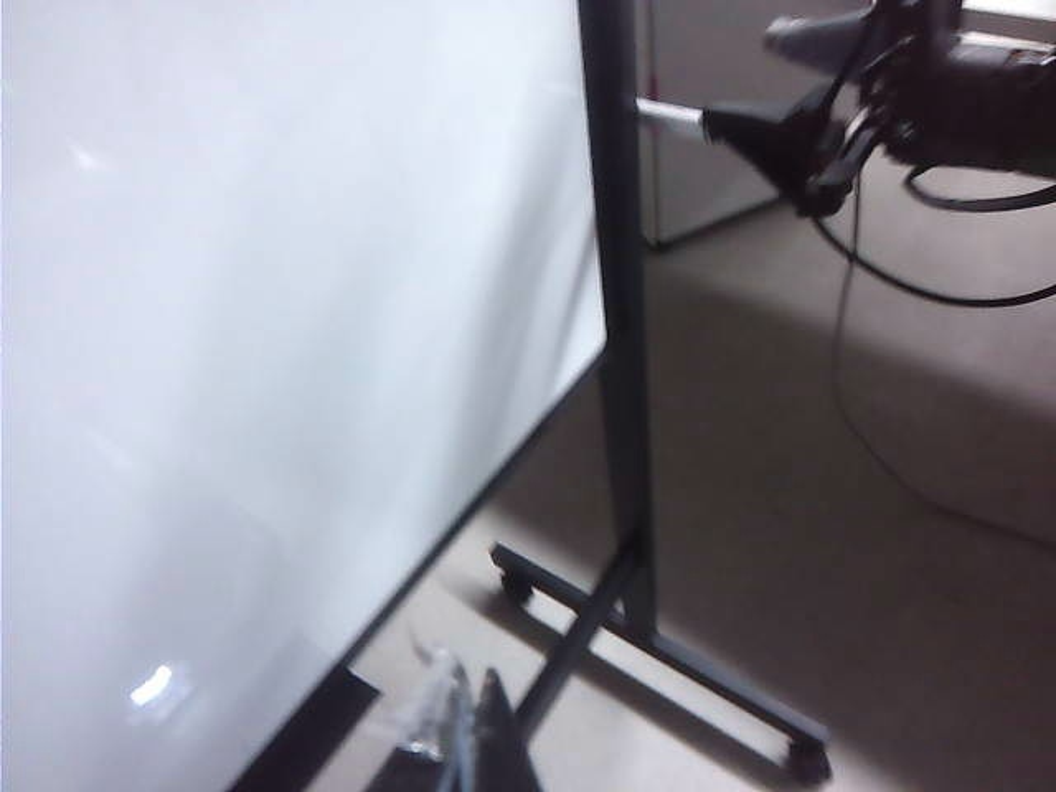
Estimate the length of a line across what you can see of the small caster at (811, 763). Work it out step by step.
Physical size ≈ 5.5 cm
Edge pixels: (786, 763), (829, 763)
Apparent size = 829 − 786 = 43 px
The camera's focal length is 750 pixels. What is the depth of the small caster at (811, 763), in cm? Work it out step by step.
Depth = focal length × physical size ÷ apparent size = 750 × 5.5 ÷ 43 = 95.9 cm
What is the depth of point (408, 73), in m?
0.338
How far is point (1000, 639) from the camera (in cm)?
106.9
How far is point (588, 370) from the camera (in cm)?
60.6
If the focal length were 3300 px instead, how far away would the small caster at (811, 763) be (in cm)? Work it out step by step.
Depth = focal length × physical size ÷ apparent size = 3300 × 5.5 ÷ 43 = 422.1 cm
